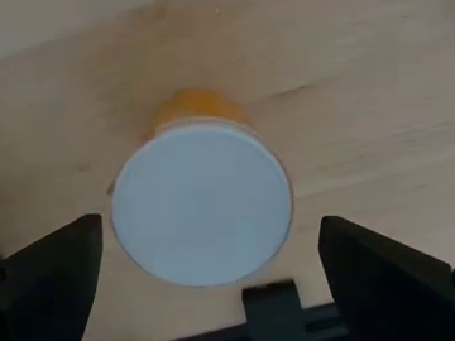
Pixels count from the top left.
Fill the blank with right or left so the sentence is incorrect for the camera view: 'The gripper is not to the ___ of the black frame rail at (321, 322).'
Left.

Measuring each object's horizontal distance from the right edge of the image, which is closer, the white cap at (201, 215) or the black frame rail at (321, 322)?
The black frame rail.

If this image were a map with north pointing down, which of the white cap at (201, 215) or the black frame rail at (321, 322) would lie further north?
The black frame rail.

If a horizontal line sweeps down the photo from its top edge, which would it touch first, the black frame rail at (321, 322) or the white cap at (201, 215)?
The white cap.

